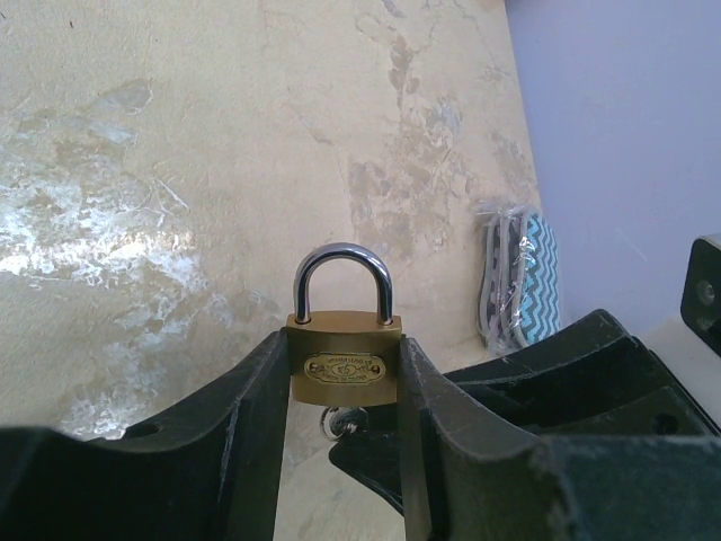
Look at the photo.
What would the small brass padlock measure tip to tip in millimeters? No need to be exact.
55
How far is the small brass padlock from me, looking through this camera in millimeters? No need to be exact.
140
What is the depth value of the steel shackle in millimeters? No need to be exact.
136
How far should the jaws open to grab the small brass padlock in millimeters? No need to be exact.
36
